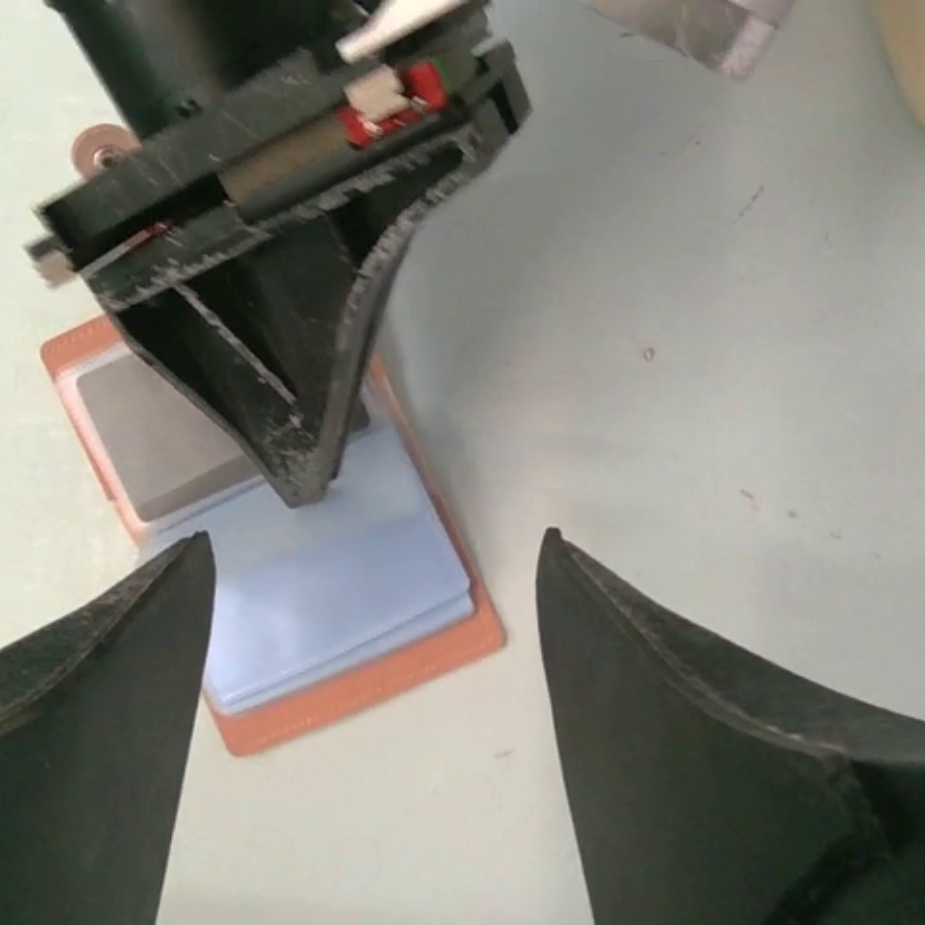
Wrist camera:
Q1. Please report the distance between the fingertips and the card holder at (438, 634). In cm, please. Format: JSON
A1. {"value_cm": 14}

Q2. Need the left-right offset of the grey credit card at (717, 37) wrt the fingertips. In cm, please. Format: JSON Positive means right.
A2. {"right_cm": 6}

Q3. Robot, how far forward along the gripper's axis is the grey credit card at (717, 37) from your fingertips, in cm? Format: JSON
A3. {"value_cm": 6}

